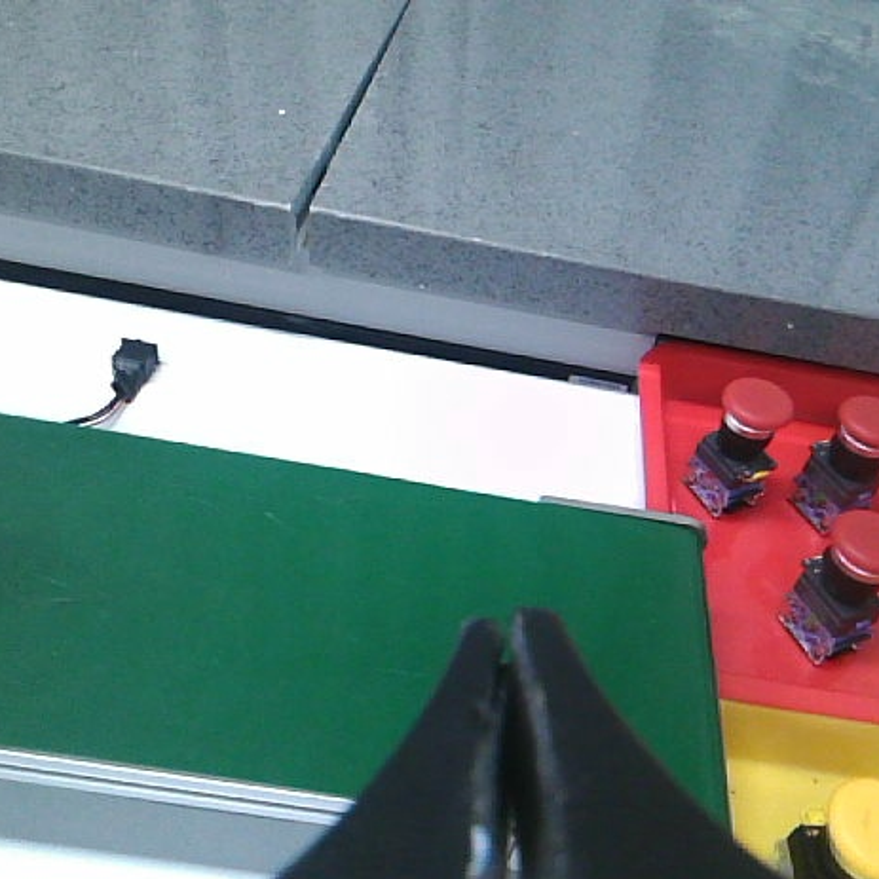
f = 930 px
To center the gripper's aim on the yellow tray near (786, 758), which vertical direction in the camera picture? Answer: The gripper should go down.
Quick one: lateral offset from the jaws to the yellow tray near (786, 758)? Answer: 12.4 cm to the right or so.
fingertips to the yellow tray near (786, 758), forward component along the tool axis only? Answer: Something like 24.8 cm.
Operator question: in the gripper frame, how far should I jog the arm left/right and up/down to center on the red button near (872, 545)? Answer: Move 16.4 cm to the right and 12.7 cm down.
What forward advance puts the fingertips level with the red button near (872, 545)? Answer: That'd be 28.6 cm.
